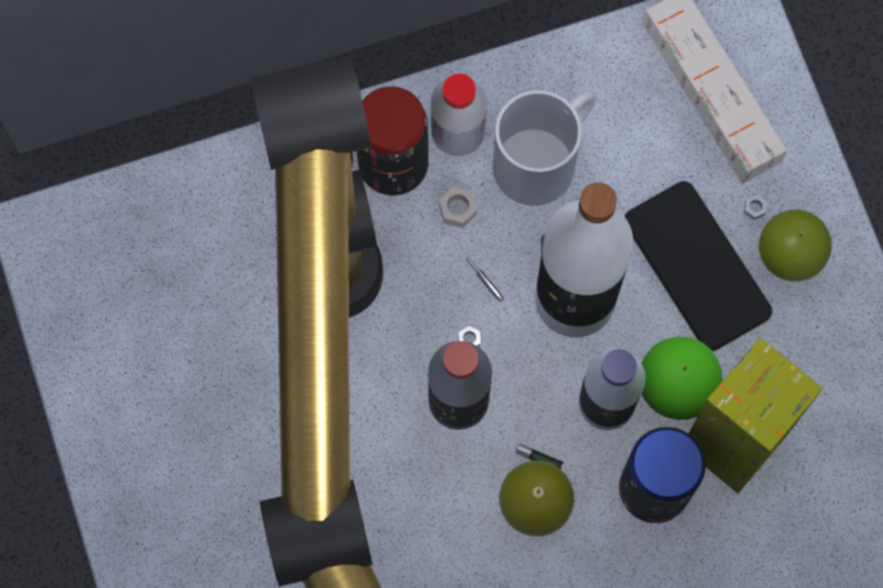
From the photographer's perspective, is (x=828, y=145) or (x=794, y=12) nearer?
(x=828, y=145)

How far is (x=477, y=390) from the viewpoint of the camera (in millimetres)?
1890

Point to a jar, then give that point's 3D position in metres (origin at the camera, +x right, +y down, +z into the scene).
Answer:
[395,141], at (-0.042, -0.136, 1.944)

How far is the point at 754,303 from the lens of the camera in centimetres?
203.0

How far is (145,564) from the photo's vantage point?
6.470ft

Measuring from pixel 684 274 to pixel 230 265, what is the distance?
0.43m

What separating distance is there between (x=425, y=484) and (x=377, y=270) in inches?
7.96

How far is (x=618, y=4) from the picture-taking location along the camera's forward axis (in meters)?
2.86

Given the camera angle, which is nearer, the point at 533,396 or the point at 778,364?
the point at 778,364

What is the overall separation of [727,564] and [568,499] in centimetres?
16.3

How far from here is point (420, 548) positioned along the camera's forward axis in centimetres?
197.7

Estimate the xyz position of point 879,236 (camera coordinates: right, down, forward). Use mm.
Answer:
(559, -73, 2772)

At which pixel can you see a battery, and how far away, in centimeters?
(537, 455), 198.9 centimeters

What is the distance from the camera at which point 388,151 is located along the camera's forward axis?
6.379 feet

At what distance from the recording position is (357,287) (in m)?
2.01

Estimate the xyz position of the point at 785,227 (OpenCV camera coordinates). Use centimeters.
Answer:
(31.6, -6.1, 199.7)

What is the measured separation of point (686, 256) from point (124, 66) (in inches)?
35.29

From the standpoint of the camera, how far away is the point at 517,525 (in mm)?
1940
